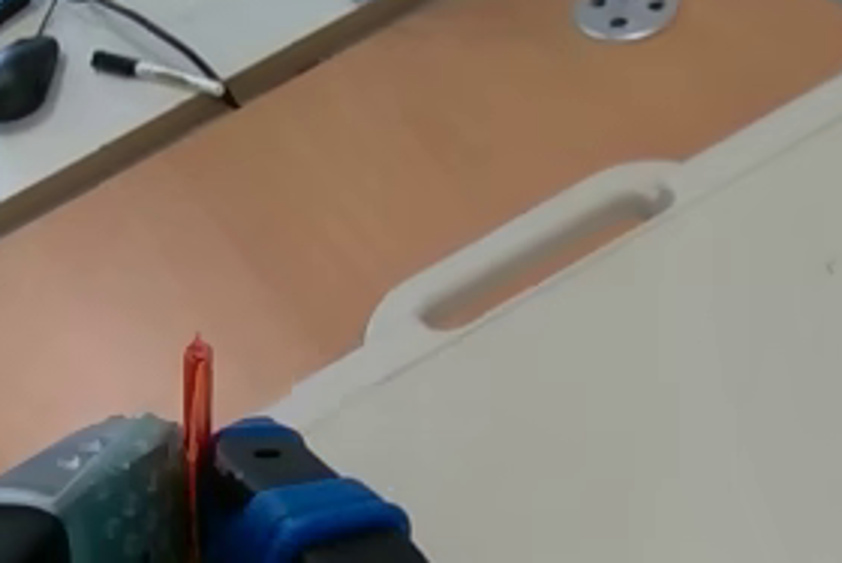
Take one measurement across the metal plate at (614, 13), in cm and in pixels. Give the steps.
True size ≈ 7.2 cm
Edges: (575, 9), (678, 9)
Size in the image = 678 − 575 = 103 px
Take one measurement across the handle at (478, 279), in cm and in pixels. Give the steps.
True size ≈ 13.8 cm
Edges: (368, 342), (677, 166)
Size in the image = √((677 − 368)² + (342 − 166)²) = 356 px
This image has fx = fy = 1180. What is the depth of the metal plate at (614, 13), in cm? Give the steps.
Depth = focal length × true size / size in the image = 1180 × 7.2 / 103 = 82.5 cm
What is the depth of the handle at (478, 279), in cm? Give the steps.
Depth = focal length × true size / size in the image = 1180 × 13.8 / 356 = 45.7 cm
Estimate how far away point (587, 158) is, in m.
0.767
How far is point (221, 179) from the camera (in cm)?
85.1
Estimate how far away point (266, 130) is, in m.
0.869
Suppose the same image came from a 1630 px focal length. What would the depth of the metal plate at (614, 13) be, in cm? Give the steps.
Depth = focal length × true size / size in the image = 1630 × 7.2 / 103 = 113.9 cm
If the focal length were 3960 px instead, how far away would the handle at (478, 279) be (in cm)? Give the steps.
Depth = focal length × true size / size in the image = 3960 × 13.8 / 356 = 153.5 cm
